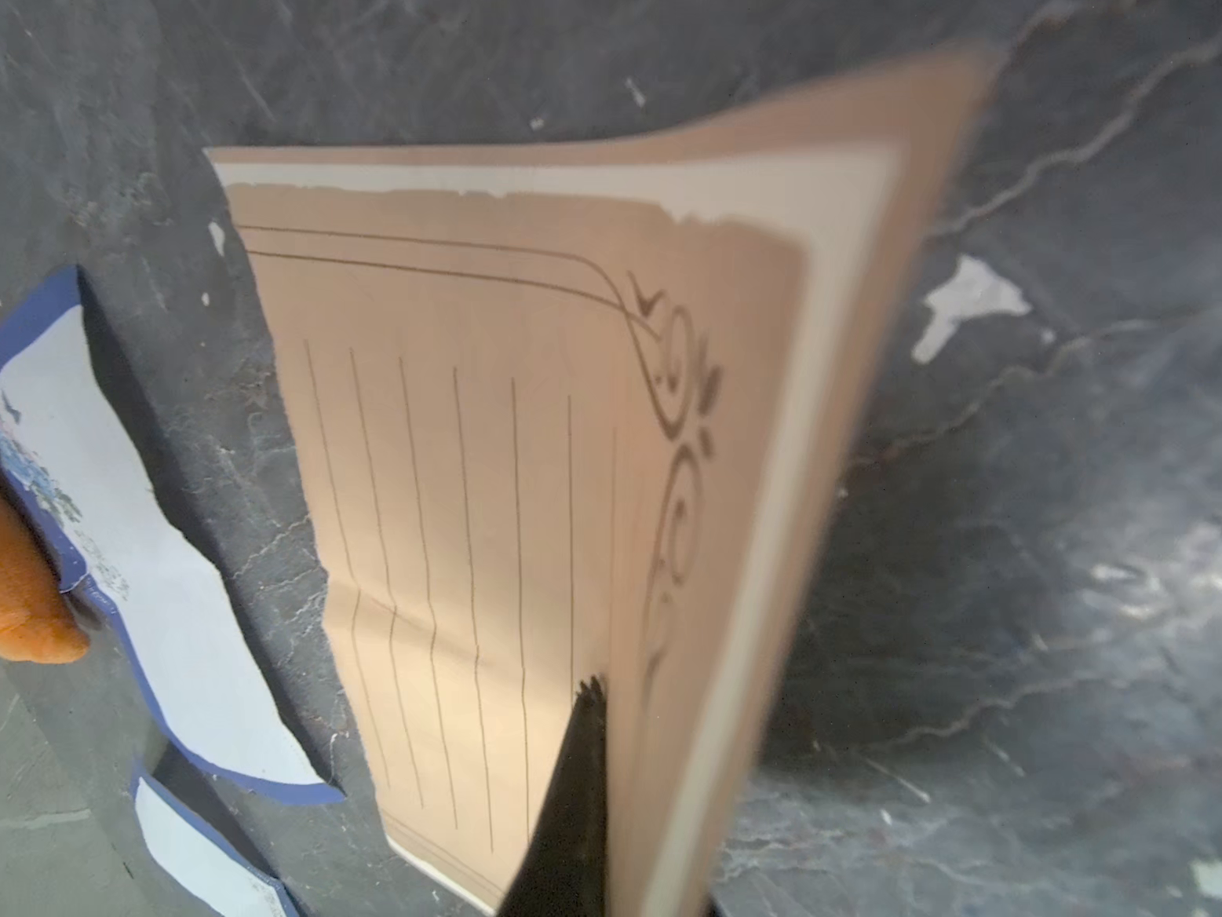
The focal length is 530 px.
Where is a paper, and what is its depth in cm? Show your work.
Location: (62, 443)
Opposite edges: (11, 313), (250, 788)
Size in pixels = √((250 − 11)² + (788 − 313)²) = 532 px
Real size ≈ 17.3 cm
Depth = focal length × real size ÷ size in pixels = 530 × 17.3 ÷ 532 = 17.2 cm
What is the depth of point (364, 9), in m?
0.077
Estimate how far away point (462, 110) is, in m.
0.075
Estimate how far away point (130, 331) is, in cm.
13.7
